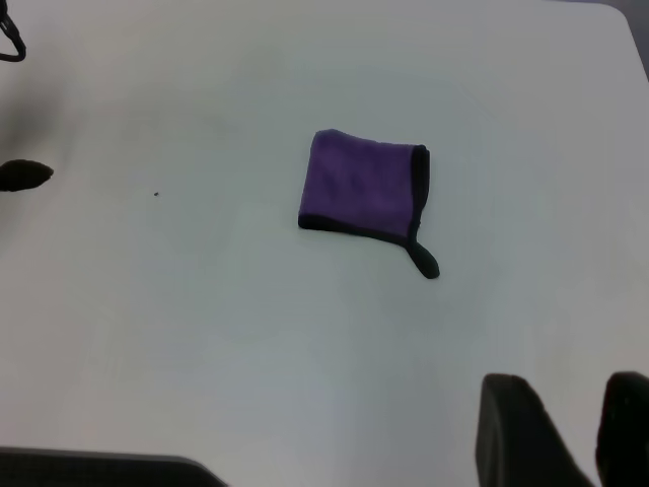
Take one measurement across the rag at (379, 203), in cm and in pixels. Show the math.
Physical size ~ 11.2 cm
Endpoints: (303, 189), (422, 211)
Size in the image = sqrt((422 - 303)**2 + (211 - 189)**2) = 121 px
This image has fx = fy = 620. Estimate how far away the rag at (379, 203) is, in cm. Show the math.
Depth = focal length * physical size / size in the image = 620 * 11.2 / 121 = 57.4 cm
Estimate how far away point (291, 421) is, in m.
0.47
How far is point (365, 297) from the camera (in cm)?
52.9
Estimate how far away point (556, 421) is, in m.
0.47
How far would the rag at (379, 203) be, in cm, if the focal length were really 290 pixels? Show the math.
Depth = focal length * physical size / size in the image = 290 * 11.2 / 121 = 26.8 cm
